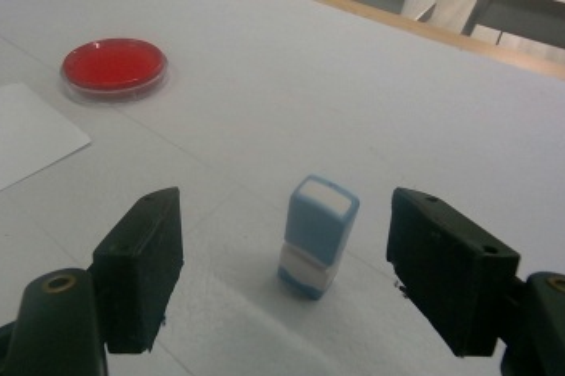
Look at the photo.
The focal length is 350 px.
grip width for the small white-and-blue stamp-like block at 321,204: 2.4cm
